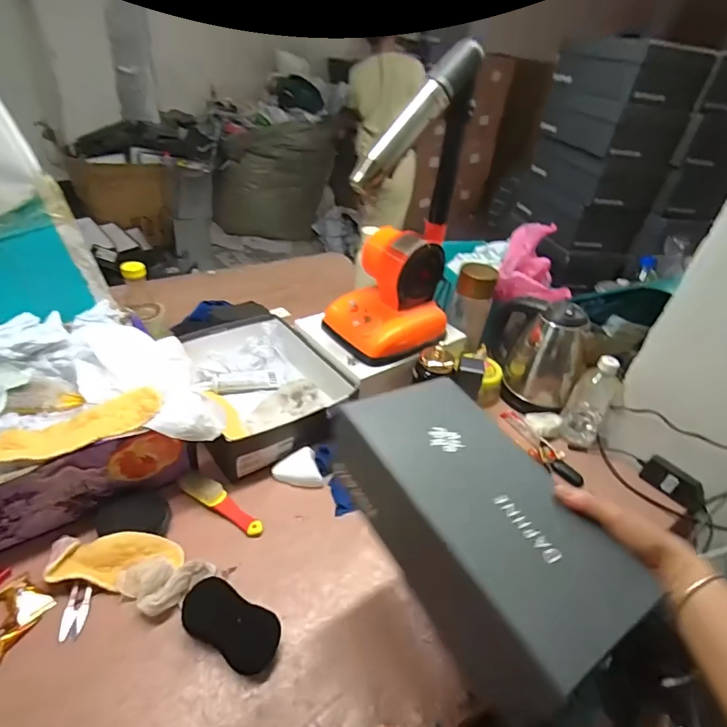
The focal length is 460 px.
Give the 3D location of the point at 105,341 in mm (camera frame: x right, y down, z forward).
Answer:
(-397, -34, 708)

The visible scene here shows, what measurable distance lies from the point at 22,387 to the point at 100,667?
387 mm

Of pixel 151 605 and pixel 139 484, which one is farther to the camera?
pixel 139 484

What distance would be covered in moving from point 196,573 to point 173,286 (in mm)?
869

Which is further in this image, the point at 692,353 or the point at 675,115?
the point at 675,115

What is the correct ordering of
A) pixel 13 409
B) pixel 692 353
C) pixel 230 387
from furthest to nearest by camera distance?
pixel 230 387 > pixel 692 353 > pixel 13 409

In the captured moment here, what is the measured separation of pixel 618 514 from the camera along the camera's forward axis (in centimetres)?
42.2

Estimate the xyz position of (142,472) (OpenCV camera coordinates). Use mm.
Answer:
(-325, 160, 676)

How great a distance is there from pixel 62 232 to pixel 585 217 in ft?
3.650

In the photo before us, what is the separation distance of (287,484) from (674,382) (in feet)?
2.176

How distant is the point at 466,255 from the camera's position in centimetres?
126.9

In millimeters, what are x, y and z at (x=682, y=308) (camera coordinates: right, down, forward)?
(511, -88, 737)

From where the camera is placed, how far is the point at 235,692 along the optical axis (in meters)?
0.517

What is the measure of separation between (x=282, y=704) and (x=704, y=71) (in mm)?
1362

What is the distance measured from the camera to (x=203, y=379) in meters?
0.920

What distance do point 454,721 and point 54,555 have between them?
541 mm

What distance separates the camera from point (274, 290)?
127.7 cm

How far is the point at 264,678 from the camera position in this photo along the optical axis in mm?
534

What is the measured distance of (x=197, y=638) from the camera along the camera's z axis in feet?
1.827

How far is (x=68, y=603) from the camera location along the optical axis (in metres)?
0.571

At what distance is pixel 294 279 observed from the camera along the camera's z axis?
131.7 centimetres

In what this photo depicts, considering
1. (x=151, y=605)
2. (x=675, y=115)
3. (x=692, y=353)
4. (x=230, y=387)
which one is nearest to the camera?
(x=151, y=605)
